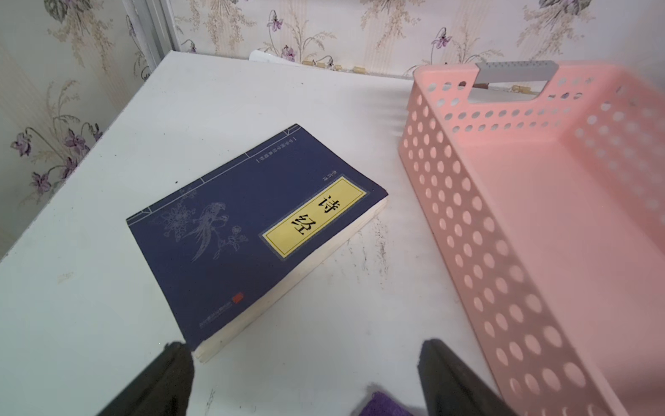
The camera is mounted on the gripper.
Can you tell how far the spot at (53, 42) is from the camera? Answer: ~10.5 in
Can you tell how far the spot at (455, 15) is from the camera? Answer: ~14.7 in
Can you tell how far the spot at (578, 135) is from the camera? Answer: ~12.6 in
Can you tell how far the spot at (503, 44) is from the camera? Answer: ~15.7 in
Can you tell how far the spot at (334, 205) is from the camera? Answer: ~9.6 in
Can you tell how far the spot at (365, 134) is from the camera? Answer: ~12.7 in
Checking: how far is the spot at (503, 44) from the spot at (365, 134)? Answer: ~9.7 in
